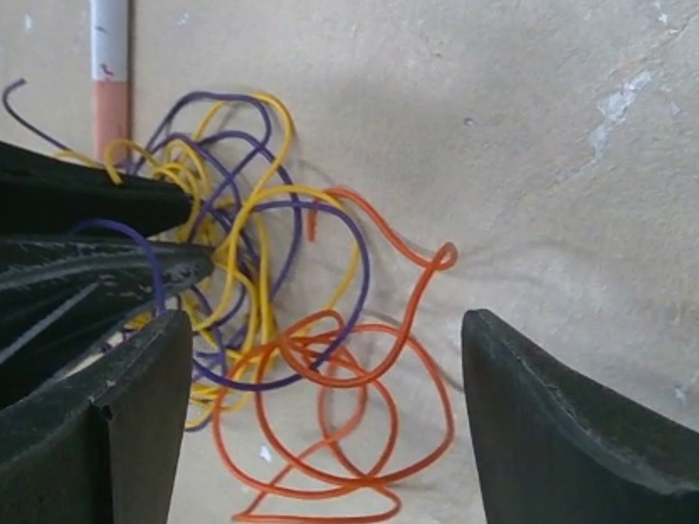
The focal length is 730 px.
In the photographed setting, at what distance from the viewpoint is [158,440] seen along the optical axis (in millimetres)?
119

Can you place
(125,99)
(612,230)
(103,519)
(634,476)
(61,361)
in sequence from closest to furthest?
(634,476) → (103,519) → (612,230) → (61,361) → (125,99)

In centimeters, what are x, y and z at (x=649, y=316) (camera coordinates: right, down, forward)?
(6.7, 1.2, 16.5)

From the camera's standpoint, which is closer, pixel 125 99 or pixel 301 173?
pixel 301 173

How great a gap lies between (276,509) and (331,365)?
67 mm

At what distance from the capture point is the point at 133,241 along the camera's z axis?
0.21 m

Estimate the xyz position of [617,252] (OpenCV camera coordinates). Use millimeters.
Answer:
(61, -2, 167)

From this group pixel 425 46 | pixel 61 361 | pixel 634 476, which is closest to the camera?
pixel 634 476

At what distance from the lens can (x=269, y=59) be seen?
0.739 ft

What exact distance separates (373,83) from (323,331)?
0.08 metres

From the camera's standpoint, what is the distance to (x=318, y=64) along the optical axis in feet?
0.70

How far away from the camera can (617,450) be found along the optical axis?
77 millimetres

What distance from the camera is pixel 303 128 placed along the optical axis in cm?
22.1

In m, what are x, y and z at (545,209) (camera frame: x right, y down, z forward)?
(0.047, -0.013, 0.176)

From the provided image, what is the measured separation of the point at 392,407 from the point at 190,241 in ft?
0.29

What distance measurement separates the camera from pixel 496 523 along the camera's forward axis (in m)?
0.12

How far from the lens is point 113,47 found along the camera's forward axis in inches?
10.41

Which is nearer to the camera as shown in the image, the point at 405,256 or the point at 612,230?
the point at 612,230

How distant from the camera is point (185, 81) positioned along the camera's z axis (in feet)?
0.83

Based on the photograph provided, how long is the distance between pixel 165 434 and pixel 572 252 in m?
0.10

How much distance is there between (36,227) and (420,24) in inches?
4.76

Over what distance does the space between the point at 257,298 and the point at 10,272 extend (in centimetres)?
8.3
